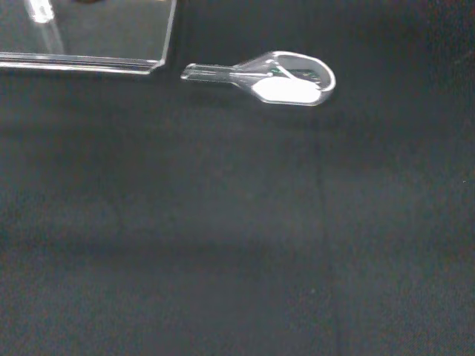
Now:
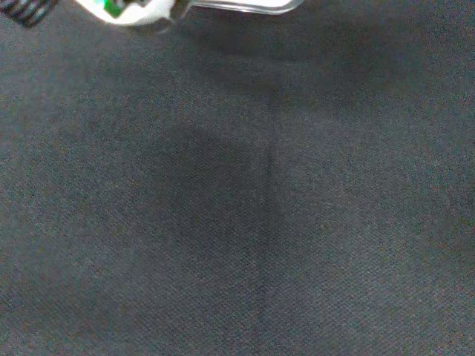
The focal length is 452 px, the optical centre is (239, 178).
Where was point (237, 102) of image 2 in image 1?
[300, 150]
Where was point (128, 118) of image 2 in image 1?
[250, 161]
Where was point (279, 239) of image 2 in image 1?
[331, 212]
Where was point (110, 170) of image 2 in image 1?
[248, 186]
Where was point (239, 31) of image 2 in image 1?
[294, 114]
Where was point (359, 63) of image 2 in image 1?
[356, 127]
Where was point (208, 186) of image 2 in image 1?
[295, 190]
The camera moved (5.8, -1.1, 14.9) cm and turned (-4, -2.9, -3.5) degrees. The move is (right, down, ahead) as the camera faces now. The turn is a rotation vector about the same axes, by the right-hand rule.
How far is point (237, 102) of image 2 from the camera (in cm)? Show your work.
In image 1: (300, 150)
Lens distortion: small
Corrected for the turn = (300, 150) rotated by (4, 2.9, 3.5) degrees = (327, 122)
Parallax in x = 327 - 237 = 90 px
Pixels from centre = 327 - 239 = 88 px
Depth = (focal length * move right - pixels from centre * move ahead) / parallax = (452 * 5.8 - 88 * 14.9) / 90 = (2621.6 - 1311.2) / 90 = 1310.4 / 90 = 14.6 cm
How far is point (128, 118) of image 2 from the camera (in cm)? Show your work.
In image 1: (250, 161)
Lens distortion: small
Corrected for the turn = (250, 161) rotated by (4, 2.9, 3.5) degrees = (275, 131)
Parallax in x = 275 - 128 = 147 px
Pixels from centre = 275 - 239 = 36 px
Depth = (focal length * move right - pixels from centre * move ahead) / parallax = (452 * 5.8 - 36 * 14.9) / 147 = (2621.6 - 536.4) / 147 = 2085.2 / 147 = 14.2 cm
